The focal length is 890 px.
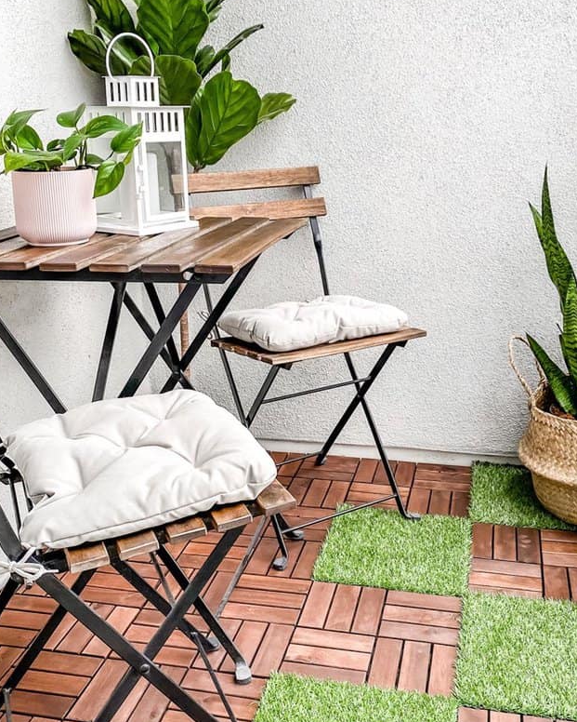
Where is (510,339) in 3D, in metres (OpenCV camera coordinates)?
(0.76, -0.08, 3.03)

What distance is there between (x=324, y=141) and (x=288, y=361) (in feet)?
3.38

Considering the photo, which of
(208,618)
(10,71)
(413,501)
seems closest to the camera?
(208,618)

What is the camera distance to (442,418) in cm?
318

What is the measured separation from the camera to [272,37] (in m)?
3.05

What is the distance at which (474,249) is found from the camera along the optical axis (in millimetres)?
3010

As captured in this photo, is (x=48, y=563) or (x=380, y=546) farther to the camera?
(x=380, y=546)

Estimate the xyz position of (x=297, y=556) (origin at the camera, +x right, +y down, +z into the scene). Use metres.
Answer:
(0.03, 0.57, 2.62)

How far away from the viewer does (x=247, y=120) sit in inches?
109

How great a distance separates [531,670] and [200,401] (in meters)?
0.98

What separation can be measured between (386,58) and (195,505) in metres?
1.96

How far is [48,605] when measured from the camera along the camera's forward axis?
2.46 metres

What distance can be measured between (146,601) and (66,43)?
1707 mm

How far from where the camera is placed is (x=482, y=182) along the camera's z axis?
2953mm

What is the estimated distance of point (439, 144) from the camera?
296 centimetres

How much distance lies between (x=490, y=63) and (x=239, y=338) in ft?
4.06

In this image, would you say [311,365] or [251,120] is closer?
[251,120]

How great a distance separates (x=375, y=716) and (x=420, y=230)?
5.52 feet

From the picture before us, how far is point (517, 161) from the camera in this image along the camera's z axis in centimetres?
291

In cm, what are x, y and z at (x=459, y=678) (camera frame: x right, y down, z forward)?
(39, 71, 201)

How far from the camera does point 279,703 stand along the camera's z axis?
1958mm

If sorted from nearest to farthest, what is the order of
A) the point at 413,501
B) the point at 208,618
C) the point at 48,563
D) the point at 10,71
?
the point at 48,563 < the point at 208,618 < the point at 10,71 < the point at 413,501

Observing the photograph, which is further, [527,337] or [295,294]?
[295,294]
